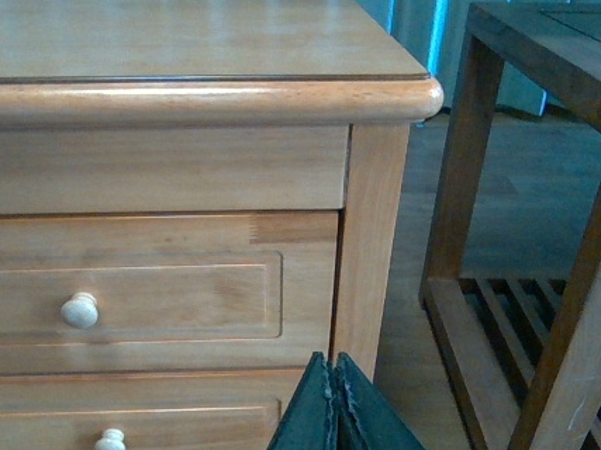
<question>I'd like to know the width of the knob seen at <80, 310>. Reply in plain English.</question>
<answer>Best guess: 2.5 centimetres.</answer>
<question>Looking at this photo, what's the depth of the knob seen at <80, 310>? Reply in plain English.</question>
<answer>That's 39.4 centimetres.</answer>
